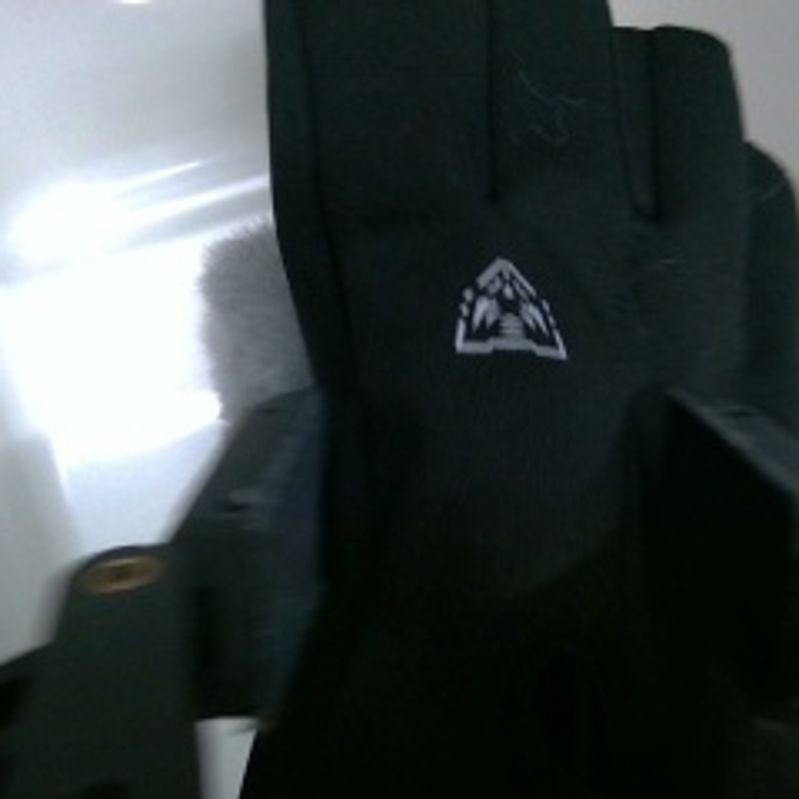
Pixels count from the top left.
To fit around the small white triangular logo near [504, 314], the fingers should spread 15 millimetres.
